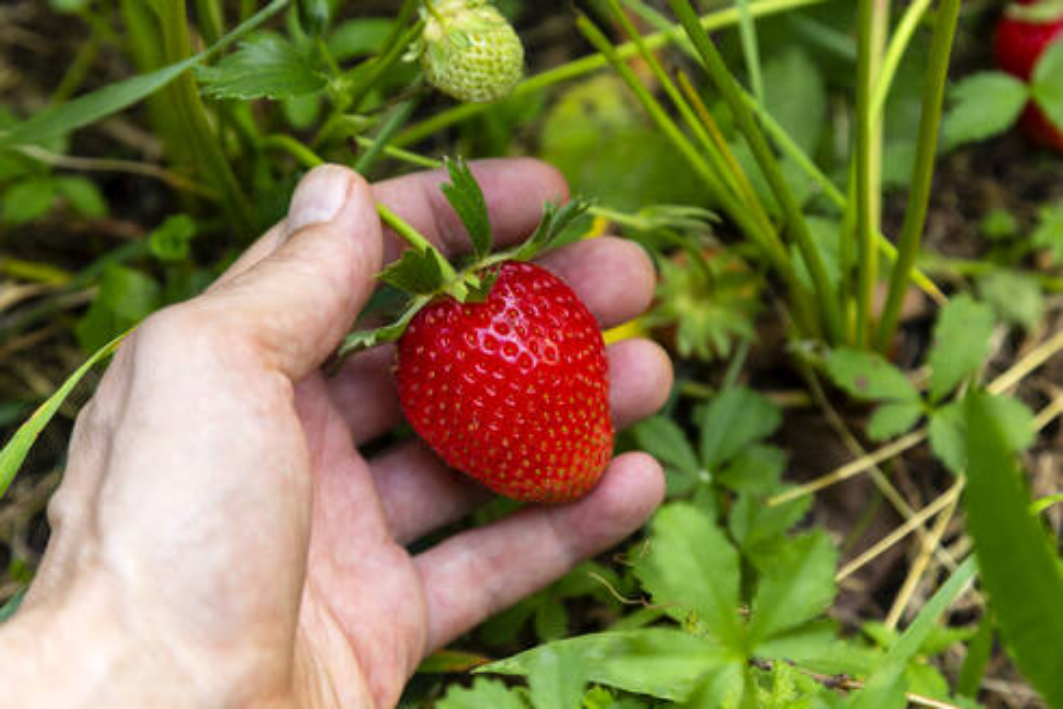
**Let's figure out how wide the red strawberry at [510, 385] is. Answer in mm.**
42 millimetres, roughly.

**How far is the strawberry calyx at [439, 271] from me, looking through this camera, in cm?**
The camera is 32.2 centimetres from the strawberry calyx at [439, 271].

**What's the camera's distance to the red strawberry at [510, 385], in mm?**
It's roughly 328 millimetres from the lens.

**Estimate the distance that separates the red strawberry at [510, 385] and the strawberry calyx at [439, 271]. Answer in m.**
Best guess: 0.028 metres.

